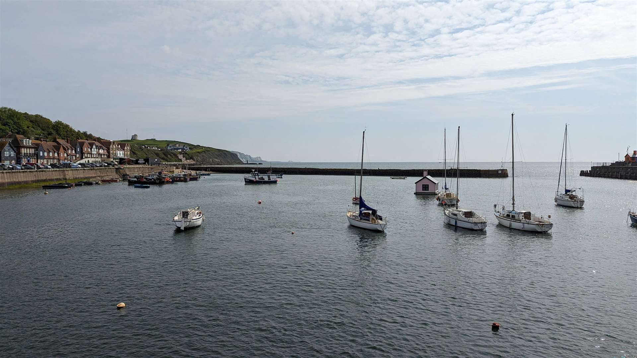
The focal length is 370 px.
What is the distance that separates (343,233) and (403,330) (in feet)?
85.9

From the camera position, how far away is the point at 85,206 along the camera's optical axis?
68.6 m

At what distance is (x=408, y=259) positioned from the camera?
1388 inches

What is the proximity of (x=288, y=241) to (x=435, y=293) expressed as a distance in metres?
20.1

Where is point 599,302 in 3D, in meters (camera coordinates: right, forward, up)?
(19.23, 25.05, -8.48)

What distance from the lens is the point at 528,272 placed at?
103 ft

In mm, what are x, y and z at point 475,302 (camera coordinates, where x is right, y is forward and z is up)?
(10822, 25172, -8473)

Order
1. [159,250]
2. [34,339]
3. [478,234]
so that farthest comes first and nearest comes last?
1. [478,234]
2. [159,250]
3. [34,339]

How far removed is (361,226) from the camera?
49.5 meters

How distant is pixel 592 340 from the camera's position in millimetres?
20328

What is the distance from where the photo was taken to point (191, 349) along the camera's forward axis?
63.1 ft

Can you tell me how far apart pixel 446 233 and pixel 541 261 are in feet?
44.7

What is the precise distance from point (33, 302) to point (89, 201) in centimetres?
5907

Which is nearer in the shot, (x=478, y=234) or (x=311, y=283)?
(x=311, y=283)

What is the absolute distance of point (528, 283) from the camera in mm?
28781

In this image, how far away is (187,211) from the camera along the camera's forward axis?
49688mm

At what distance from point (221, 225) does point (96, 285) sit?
997 inches

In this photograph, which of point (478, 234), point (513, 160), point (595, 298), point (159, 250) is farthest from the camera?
point (513, 160)

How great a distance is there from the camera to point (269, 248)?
129ft

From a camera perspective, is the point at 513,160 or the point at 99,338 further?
the point at 513,160

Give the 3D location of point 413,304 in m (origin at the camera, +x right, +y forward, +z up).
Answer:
(6.45, 24.86, -8.50)

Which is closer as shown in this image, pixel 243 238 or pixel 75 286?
pixel 75 286

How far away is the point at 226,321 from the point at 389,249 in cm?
2138
